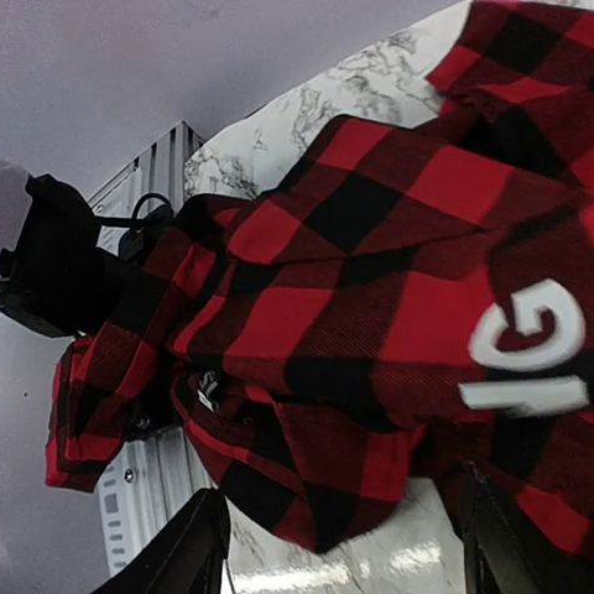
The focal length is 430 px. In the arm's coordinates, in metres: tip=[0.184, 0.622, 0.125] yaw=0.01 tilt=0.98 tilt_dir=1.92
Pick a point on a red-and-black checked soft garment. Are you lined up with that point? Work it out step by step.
Red-and-black checked soft garment: at (522, 254)
Spot straight below the gripper: (436, 493)
Gap right in the picture ≈ 0.053 m
Gap up in the picture ≈ 0.067 m
Picture right, in the arm's axes = (cos(yaw), sin(yaw)) = (cos(0.01), sin(0.01)) = (1.000, 0.010)
Picture up, in the arm's axes = (-sin(yaw), cos(yaw)) = (-0.010, 1.000)
Move = gap right × picture right + gap up × picture up = 0.053 × (1.000, 0.010) + 0.067 × (-0.010, 1.000) = (0.052, 0.068) m
Target = tip + move = (0.184, 0.622) + (0.052, 0.068) = (0.236, 0.690) m
Distance to move = √(0.052² + 0.068²) = 0.086 m
Lined up (within 0.02 m)? 0.086 ≥ 0.02, so no
